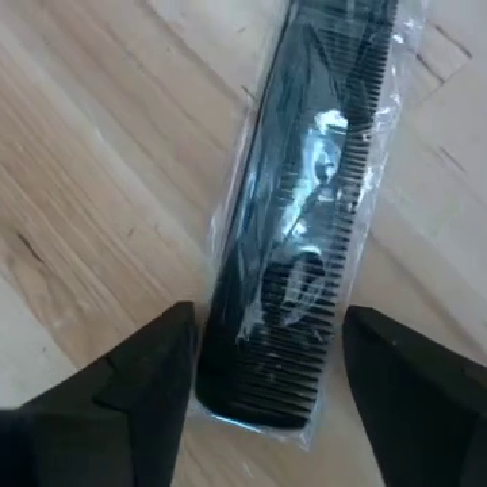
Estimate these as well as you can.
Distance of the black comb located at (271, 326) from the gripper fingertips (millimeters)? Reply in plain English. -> The distance from the fingertips to the black comb located at (271, 326) is 27 millimetres.
